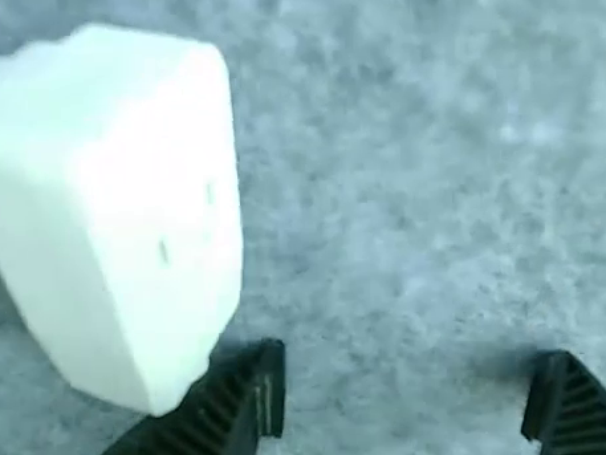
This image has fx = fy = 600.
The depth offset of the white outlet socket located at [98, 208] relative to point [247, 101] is -3cm.
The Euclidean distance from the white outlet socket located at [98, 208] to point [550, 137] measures 7cm.
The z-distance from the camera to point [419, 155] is 10cm.
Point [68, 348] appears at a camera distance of 9cm.
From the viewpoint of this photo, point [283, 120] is 10cm away.
